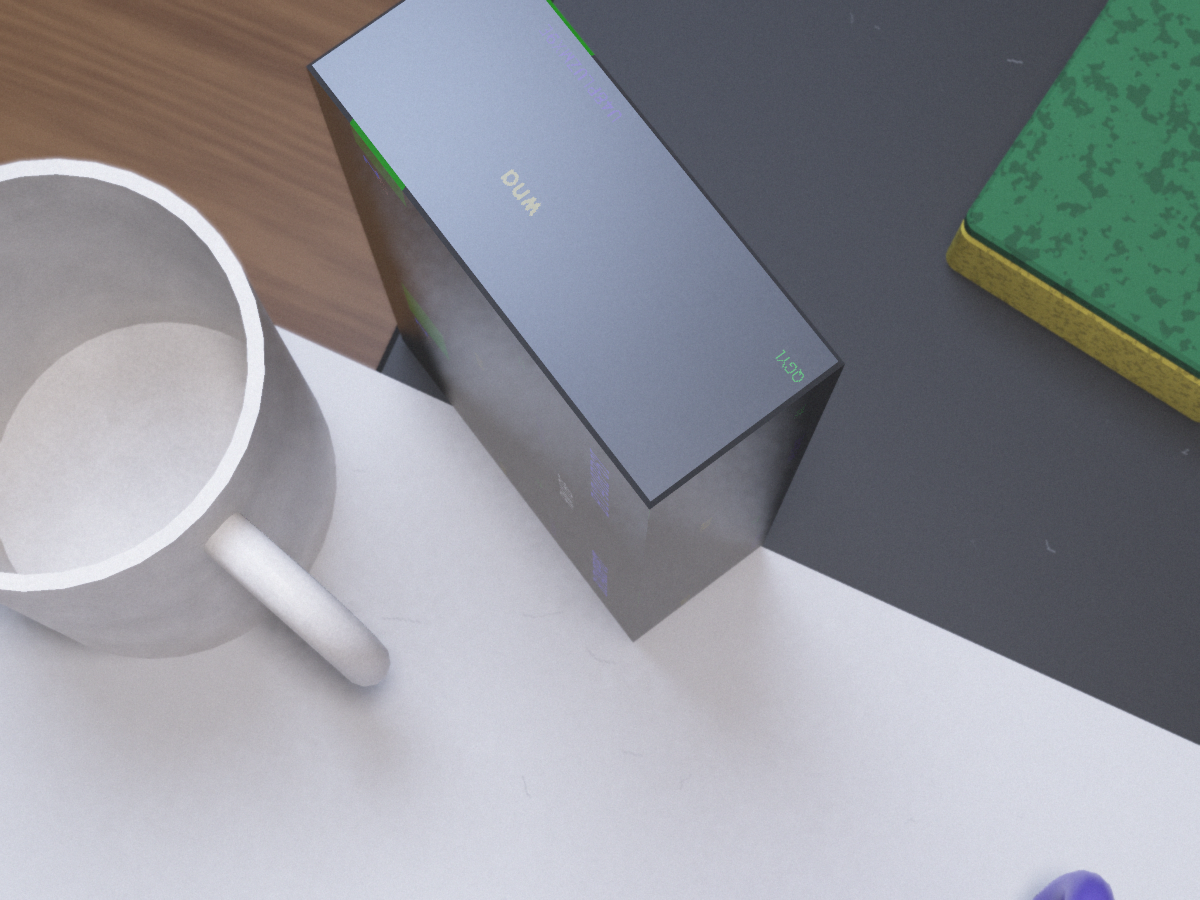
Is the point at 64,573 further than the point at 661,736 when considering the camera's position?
No

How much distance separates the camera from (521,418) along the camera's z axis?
368 millimetres

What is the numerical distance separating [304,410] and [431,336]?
0.104 ft

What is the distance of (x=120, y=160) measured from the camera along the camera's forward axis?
3.816 feet

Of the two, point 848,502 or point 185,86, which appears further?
point 185,86

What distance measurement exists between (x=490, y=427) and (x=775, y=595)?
0.082 meters

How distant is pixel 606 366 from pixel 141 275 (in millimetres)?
165

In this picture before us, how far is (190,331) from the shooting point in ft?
1.541

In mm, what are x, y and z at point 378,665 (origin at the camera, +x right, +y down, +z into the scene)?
(-43, 42, 393)

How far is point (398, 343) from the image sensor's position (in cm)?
47.4

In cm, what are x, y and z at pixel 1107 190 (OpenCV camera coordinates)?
(11.4, -5.8, 44.9)

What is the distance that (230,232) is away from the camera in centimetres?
115.3

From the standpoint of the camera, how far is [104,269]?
1.410 ft

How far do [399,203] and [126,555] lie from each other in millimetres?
86

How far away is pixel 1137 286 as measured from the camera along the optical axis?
44.4 cm

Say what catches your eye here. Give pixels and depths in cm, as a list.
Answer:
- box (575, 293): 30.8 cm

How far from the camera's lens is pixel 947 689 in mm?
455

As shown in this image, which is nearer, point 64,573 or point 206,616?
point 64,573
